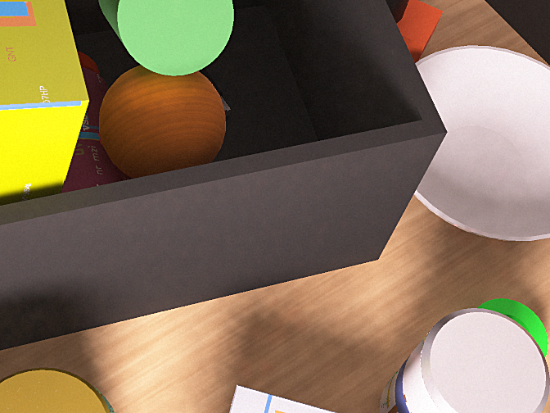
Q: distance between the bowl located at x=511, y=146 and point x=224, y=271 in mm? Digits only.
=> 273
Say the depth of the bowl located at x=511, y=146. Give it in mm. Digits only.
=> 679
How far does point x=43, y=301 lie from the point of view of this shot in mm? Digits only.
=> 507
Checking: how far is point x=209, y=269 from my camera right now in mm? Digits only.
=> 540
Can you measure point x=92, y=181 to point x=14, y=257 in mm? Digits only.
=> 94
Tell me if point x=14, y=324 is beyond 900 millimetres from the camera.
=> no
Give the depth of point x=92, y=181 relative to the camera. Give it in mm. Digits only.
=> 526
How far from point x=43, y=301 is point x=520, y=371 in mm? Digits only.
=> 282
